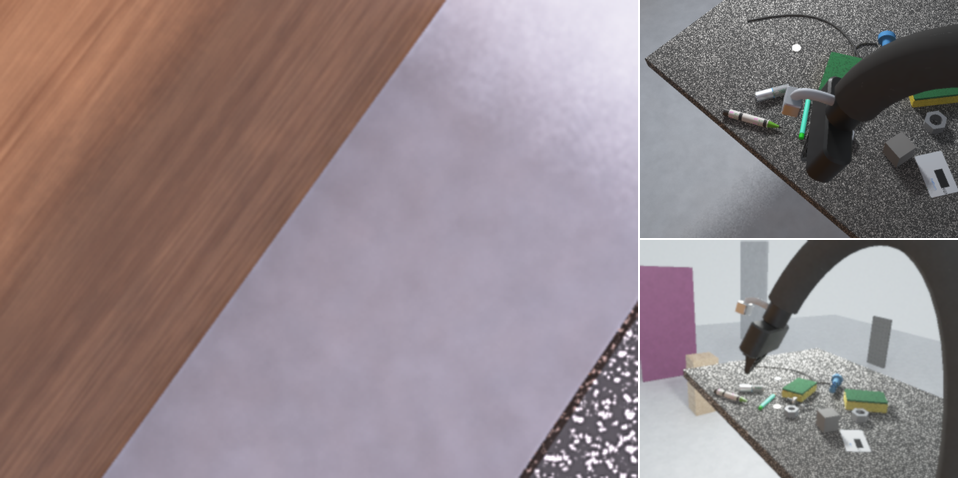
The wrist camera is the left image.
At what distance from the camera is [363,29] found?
38.59 inches

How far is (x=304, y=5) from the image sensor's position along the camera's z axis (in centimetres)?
84.2

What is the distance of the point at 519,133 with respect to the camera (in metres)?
1.092

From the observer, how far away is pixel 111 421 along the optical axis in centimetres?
102.5

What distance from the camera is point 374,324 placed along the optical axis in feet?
3.544
